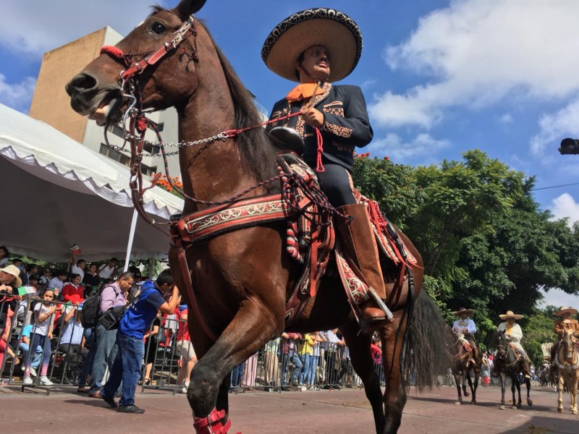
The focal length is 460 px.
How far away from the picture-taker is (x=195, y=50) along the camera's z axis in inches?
113

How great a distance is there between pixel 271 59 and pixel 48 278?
33.2 ft

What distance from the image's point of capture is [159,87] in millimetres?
2742

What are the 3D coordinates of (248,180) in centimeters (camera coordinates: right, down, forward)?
(-25, -23, 285)

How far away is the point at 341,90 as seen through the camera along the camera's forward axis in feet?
11.6

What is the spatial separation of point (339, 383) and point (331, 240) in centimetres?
1110

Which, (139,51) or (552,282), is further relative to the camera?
(552,282)

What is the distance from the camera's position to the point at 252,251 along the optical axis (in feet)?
8.37

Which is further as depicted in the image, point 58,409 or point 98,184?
point 98,184

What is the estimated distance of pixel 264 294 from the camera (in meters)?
2.50

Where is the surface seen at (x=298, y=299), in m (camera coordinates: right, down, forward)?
(0.06, 0.52, 2.89)

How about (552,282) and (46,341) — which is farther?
(552,282)

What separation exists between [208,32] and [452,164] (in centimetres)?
2467

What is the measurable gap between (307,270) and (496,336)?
1406cm

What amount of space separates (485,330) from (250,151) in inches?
1137

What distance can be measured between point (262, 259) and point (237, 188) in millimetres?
481

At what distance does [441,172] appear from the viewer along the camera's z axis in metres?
25.0

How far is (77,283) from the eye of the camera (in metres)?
10.9

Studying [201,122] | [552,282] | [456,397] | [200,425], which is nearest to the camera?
[200,425]

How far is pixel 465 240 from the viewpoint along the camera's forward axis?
28.3 metres

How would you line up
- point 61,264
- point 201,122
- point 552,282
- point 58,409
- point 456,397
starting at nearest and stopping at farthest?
point 201,122
point 58,409
point 456,397
point 61,264
point 552,282

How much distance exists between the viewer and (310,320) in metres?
3.23

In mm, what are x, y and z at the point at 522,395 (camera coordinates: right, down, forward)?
(10499, 8025, 20656)
